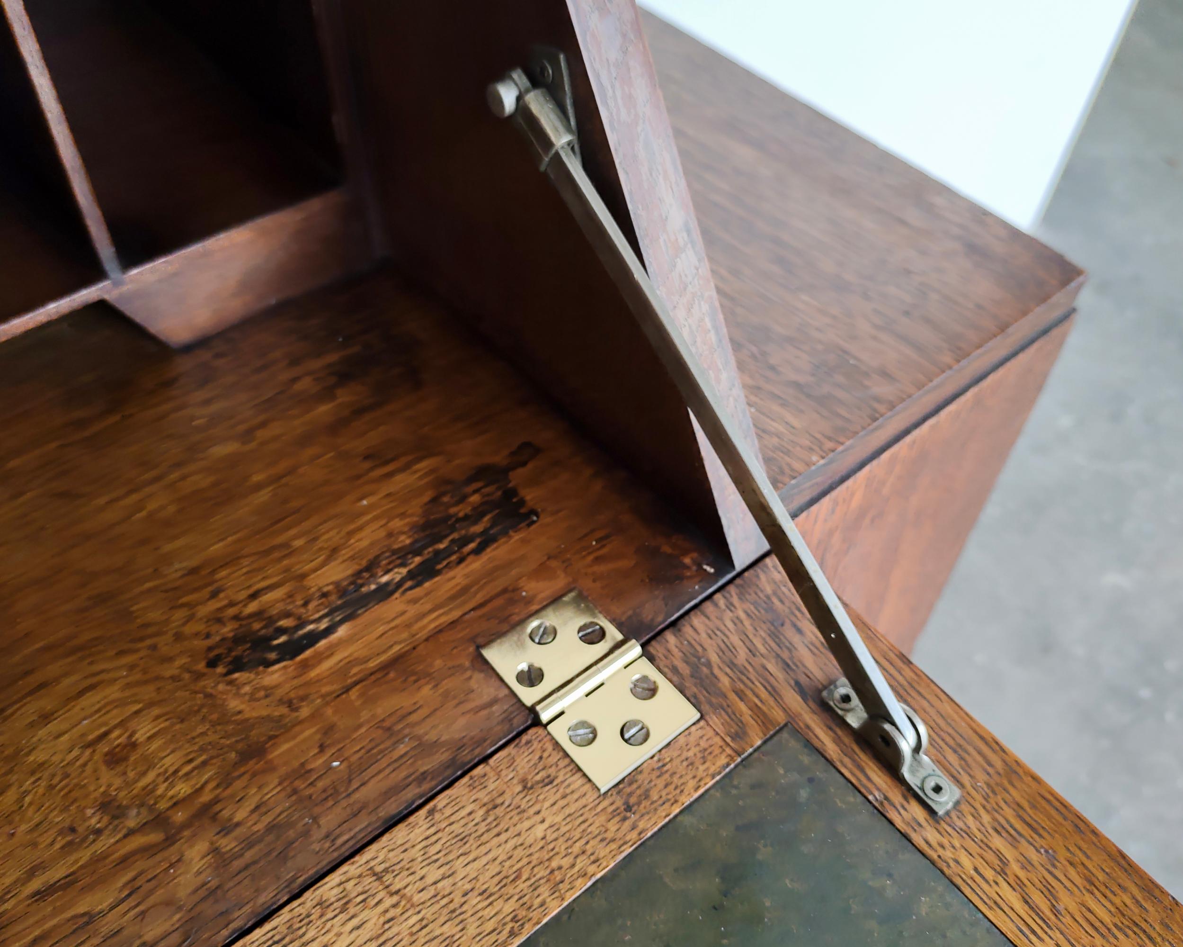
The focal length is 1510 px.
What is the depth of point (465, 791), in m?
0.442
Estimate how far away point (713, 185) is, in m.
0.625
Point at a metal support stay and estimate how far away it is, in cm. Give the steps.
Position in the image: (712, 416)
Edges: (511, 72), (943, 812)
Span in pixels = sqrt((943 - 511)^2 + (812 - 72)^2) = 857 px
True span ≈ 25.0 cm
Distance = focal length * true span / span in pixels = 1510 * 25.0 / 857 = 44.0 cm
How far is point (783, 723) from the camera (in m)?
0.457
